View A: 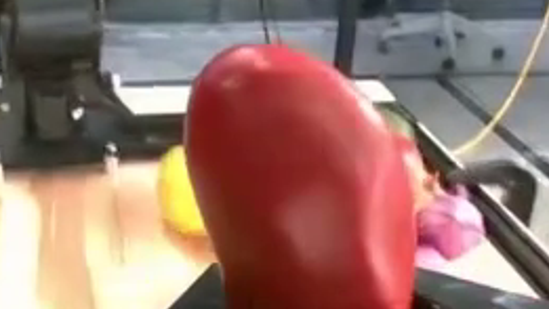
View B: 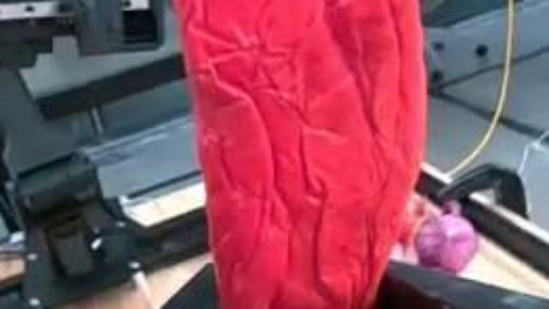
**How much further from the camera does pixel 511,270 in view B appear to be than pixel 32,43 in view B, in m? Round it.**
0.2m

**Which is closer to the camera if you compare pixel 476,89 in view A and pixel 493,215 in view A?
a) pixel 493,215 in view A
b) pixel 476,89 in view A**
a)

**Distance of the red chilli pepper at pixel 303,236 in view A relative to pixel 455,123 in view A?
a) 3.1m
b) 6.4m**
a)

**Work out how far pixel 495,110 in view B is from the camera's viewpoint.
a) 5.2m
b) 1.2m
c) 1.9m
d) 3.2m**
d)

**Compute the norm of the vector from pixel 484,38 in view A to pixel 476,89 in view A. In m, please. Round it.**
0.5m

